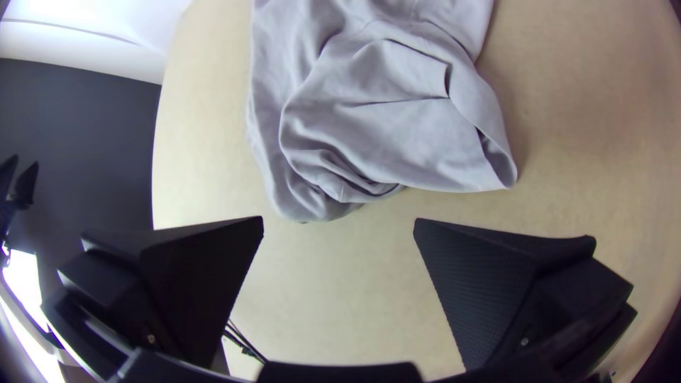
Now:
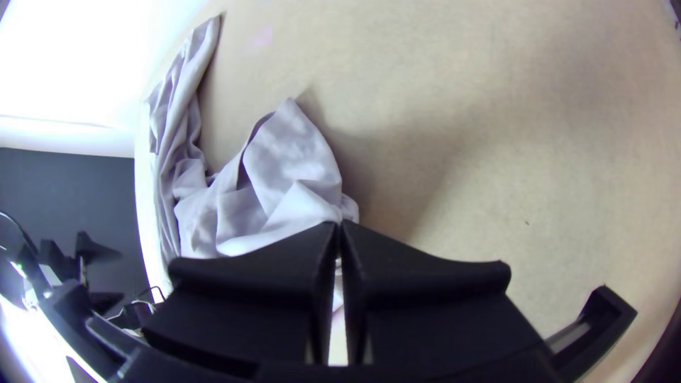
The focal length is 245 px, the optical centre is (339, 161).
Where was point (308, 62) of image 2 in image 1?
[528, 34]
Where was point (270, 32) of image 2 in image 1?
out of view
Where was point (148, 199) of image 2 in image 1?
[180, 127]
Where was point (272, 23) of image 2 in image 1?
out of view
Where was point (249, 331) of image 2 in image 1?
on the gripper
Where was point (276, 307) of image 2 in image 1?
on the gripper
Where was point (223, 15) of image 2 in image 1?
out of view
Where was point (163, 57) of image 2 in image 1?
out of view
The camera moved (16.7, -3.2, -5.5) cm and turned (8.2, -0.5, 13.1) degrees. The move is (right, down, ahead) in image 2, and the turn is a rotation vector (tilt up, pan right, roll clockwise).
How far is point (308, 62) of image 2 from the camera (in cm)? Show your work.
Same point in image 1: (528, 34)
Lens distortion: too large to triangulate
Estimated depth: about 21.4 cm
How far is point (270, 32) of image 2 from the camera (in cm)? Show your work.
Same point in image 1: out of view, so can't triangulate
Estimated depth: about 24.7 cm
